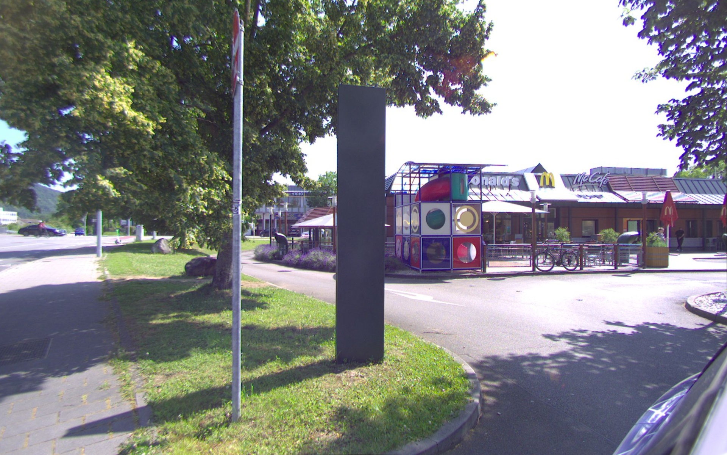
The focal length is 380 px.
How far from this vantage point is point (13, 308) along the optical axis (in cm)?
621

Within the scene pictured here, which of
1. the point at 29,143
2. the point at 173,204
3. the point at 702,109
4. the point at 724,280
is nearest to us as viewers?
the point at 29,143

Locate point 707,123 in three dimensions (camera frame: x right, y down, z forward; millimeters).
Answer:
(7169, -1965, 7720)

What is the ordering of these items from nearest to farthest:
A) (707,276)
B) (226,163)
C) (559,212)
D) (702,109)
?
1. (226,163)
2. (702,109)
3. (707,276)
4. (559,212)

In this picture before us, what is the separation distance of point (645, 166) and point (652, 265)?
63.6 feet

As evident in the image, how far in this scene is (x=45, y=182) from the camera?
3675mm

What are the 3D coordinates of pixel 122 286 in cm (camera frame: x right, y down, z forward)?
(-514, 132, 815)

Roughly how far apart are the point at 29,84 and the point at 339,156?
291 centimetres

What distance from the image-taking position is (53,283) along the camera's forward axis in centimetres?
893

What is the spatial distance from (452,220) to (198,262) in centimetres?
867

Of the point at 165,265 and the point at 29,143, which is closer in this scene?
the point at 29,143

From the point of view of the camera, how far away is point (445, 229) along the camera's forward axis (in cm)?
1384

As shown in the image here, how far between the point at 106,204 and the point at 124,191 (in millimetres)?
189

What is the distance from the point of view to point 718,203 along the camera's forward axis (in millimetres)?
26130

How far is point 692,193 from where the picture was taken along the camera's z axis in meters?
26.9

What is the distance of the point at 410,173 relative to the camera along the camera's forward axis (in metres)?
14.9

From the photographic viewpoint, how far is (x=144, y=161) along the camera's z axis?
4241mm

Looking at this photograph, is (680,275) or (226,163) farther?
(680,275)

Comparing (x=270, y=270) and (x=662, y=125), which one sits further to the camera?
(x=270, y=270)

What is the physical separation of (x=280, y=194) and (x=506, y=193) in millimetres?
17923

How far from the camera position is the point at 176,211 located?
14.1 feet

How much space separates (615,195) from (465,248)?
1562 centimetres

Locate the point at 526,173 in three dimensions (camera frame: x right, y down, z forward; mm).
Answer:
(11553, -3272, 25798)
